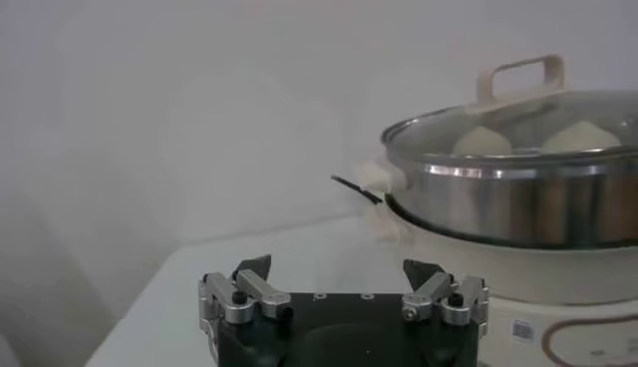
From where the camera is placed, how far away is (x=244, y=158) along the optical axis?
64.8 cm

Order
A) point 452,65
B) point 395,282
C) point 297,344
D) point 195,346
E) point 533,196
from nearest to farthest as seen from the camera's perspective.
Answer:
point 297,344
point 533,196
point 195,346
point 395,282
point 452,65

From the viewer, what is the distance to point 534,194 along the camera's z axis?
0.234 meters

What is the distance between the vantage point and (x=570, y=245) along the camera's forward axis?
0.236m

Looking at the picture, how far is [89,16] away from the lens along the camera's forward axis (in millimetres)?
561

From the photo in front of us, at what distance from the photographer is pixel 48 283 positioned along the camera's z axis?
0.707 metres

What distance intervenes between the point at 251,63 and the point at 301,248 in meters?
0.348

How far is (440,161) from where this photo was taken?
26.9cm

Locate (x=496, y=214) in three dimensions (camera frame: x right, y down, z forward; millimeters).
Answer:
(136, 23, 251)

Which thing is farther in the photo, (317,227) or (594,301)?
(317,227)

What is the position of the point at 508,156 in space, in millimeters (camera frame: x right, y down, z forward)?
(138, -22, 239)

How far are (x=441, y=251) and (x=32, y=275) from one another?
0.844m

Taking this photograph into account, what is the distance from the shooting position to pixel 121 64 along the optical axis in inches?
23.10

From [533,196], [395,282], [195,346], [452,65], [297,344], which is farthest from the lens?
[452,65]

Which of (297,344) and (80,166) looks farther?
(80,166)

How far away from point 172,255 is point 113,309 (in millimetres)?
231

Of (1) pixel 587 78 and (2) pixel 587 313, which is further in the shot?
(1) pixel 587 78

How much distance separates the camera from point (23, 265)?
692 mm

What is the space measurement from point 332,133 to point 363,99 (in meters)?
0.086

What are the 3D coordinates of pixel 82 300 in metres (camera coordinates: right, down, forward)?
(-0.532, 0.256, 0.723)

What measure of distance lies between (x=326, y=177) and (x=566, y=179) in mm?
470

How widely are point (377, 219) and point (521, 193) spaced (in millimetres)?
158

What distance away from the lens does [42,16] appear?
556 mm
